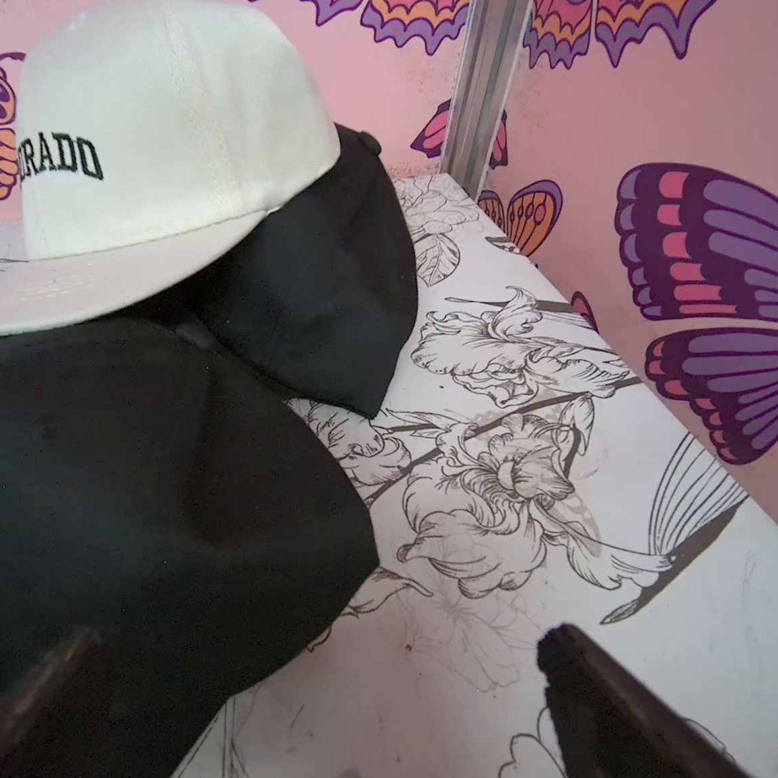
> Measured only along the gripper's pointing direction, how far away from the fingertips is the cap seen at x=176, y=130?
The cap seen at x=176, y=130: 15.4 cm.
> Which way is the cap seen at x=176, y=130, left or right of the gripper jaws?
It's left for the cap seen at x=176, y=130.
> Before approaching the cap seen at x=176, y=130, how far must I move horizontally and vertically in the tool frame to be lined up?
You'd move 6.4 cm left and 9.6 cm up.
